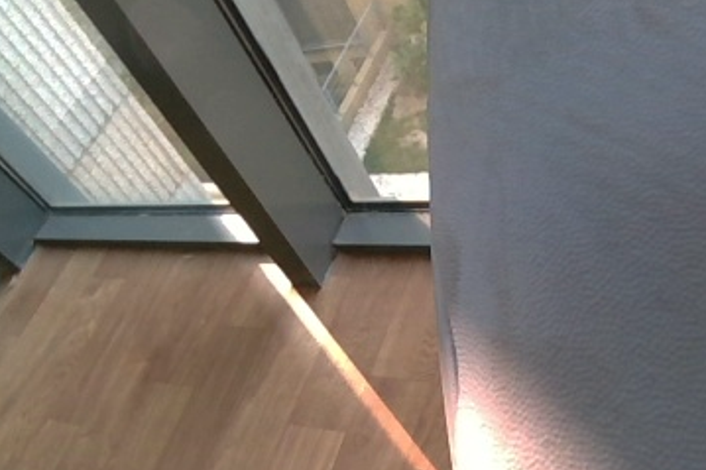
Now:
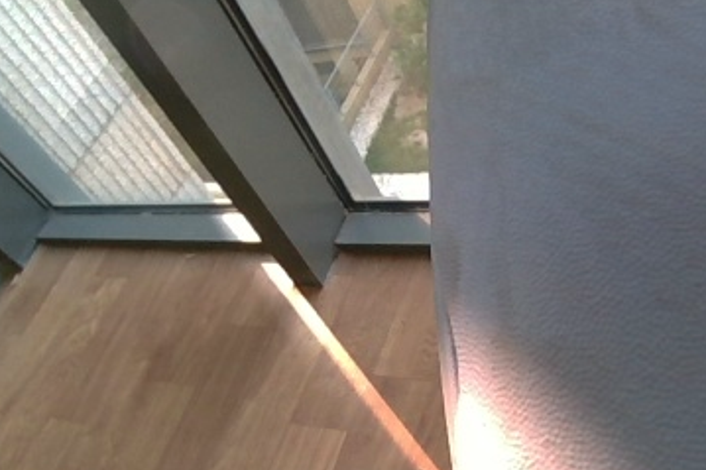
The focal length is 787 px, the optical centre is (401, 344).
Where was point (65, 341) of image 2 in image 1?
[63, 342]
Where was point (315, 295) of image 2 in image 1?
[313, 296]
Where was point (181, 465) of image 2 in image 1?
[180, 466]
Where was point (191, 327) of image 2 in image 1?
[189, 328]
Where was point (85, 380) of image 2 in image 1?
[83, 381]
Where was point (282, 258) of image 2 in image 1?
[280, 259]
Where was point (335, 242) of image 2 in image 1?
[333, 243]
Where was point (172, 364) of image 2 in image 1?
[170, 365]
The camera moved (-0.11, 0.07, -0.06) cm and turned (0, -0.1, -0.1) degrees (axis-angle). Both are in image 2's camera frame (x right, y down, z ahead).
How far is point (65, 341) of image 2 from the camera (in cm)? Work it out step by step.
In image 1: (63, 342)
Lens distortion: small
Corrected for the turn = (63, 342) rotated by (0, 0.1, 0.1) degrees = (65, 341)
Parallax in x = 65 - 65 = 0 px, too small to triangulate
Estimated depth ≈ 146.2 cm
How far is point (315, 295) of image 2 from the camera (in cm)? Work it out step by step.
In image 1: (313, 296)
Lens distortion: small
Corrected for the turn = (313, 296) rotated by (0, 0.1, 0.1) degrees = (314, 296)
Parallax in x = 314 - 315 = -1 px, too small to triangulate
Estimated depth ≈ 128.1 cm
